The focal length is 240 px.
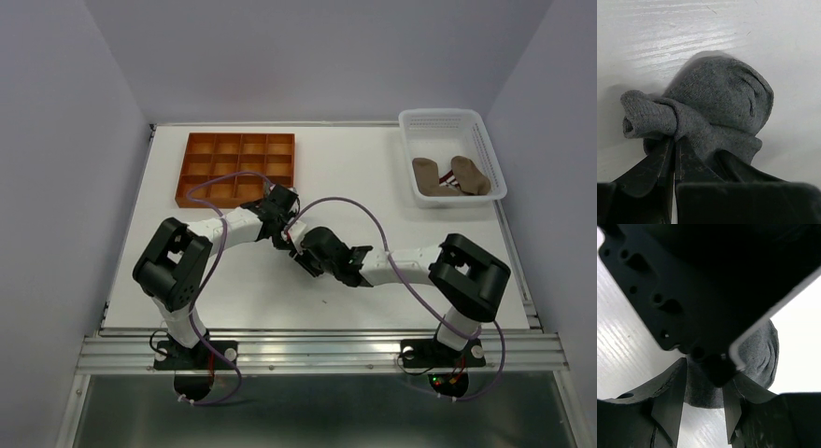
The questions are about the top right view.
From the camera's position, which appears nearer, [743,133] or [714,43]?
[714,43]

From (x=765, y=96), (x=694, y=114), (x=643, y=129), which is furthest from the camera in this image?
(x=765, y=96)

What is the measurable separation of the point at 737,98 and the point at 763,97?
0.94 inches

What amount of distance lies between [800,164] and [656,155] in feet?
0.68

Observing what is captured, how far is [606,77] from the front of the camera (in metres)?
0.13

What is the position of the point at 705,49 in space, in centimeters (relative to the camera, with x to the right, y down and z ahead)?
(-0.2, -3.7, 14.7)

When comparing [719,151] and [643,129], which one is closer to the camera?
[643,129]

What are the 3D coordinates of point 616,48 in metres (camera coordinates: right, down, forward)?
(-0.048, -0.033, 0.121)

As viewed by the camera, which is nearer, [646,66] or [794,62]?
[646,66]

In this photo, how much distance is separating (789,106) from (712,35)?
101 millimetres

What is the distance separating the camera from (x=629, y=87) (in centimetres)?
13.5

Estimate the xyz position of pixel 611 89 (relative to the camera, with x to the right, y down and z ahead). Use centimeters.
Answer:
(-5.4, -1.2, 13.1)

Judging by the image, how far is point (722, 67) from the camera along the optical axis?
0.15 meters

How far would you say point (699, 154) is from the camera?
6.11 inches

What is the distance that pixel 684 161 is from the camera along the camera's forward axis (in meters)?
0.10

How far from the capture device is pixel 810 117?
23.3 centimetres

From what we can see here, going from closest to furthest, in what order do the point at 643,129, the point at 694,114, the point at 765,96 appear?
the point at 643,129 → the point at 694,114 → the point at 765,96

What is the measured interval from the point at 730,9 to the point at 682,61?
0.04 m

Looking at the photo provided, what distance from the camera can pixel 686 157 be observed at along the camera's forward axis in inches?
4.00

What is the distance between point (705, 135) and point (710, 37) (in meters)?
0.06

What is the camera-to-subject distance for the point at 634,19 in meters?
0.12

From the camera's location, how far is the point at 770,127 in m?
0.21

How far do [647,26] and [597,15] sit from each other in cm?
2.5
